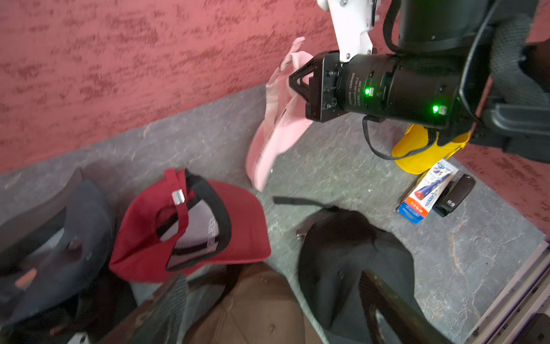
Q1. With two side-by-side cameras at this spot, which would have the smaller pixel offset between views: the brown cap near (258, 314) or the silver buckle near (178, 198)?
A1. The silver buckle.

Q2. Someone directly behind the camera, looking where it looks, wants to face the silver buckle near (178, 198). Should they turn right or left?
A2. Left.

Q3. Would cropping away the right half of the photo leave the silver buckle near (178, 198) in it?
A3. Yes.

